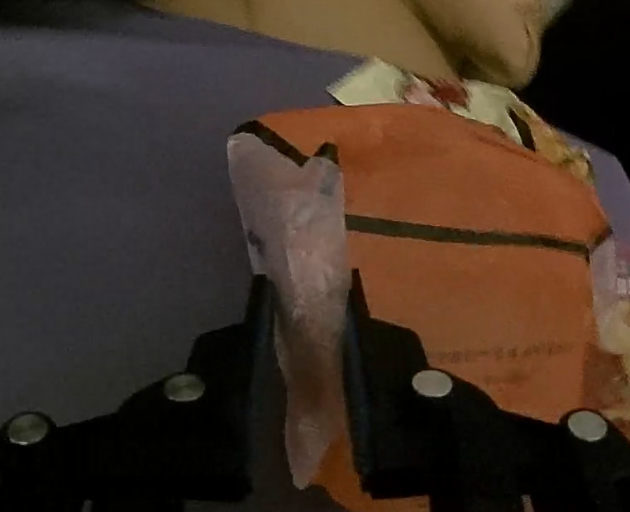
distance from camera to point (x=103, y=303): 14.3 cm
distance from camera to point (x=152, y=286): 15.2 cm
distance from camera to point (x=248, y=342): 9.5 cm
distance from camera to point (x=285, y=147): 13.5 cm
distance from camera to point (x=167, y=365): 14.3 cm
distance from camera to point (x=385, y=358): 9.1 cm
